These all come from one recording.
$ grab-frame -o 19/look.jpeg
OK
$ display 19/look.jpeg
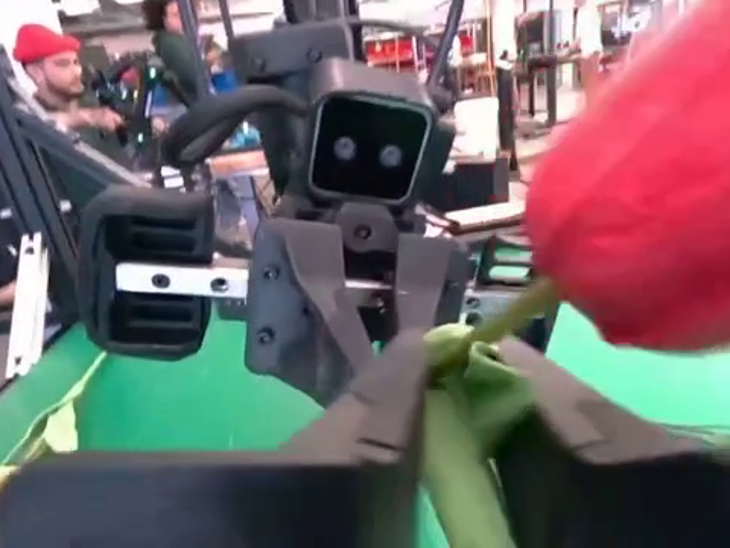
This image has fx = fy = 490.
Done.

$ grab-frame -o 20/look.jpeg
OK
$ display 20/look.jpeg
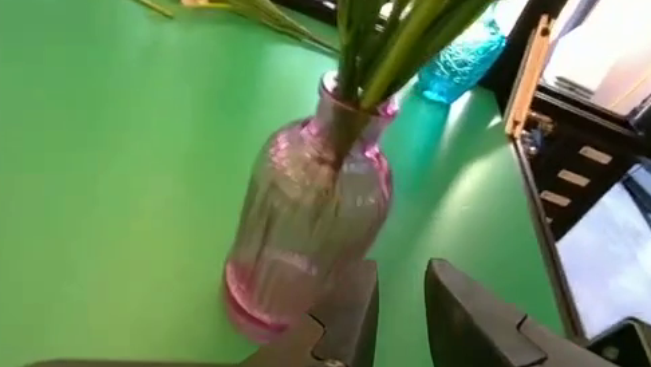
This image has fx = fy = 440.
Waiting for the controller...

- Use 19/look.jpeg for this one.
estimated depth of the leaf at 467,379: 89mm.
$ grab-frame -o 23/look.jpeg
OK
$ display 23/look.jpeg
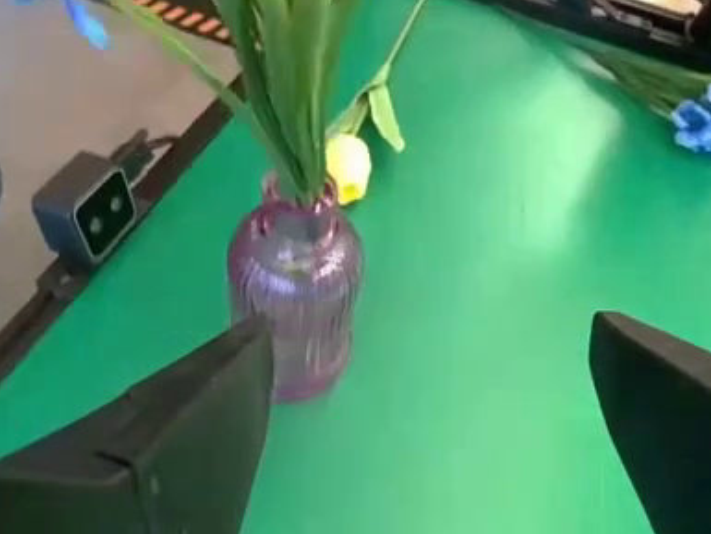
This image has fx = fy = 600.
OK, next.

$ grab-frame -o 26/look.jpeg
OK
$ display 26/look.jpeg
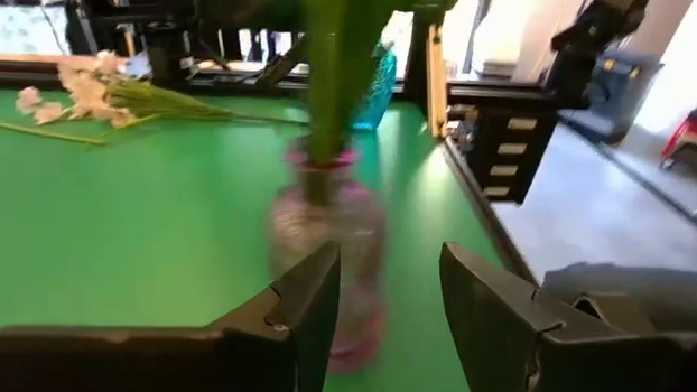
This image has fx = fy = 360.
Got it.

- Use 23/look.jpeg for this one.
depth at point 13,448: 290mm.
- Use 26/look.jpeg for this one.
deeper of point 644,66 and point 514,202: Point 644,66.
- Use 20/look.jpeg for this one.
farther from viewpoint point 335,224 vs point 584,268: Point 584,268.
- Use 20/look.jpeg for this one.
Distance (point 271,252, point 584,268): 2350mm.
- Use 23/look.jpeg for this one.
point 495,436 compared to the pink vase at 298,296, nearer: The pink vase at 298,296.
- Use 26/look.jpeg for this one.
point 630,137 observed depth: 3014mm.
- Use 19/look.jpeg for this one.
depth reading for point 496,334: 84mm.
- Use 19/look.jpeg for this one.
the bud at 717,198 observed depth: 56mm.
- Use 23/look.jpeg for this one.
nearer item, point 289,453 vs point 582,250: Point 289,453.
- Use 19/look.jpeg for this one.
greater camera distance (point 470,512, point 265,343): Point 265,343.
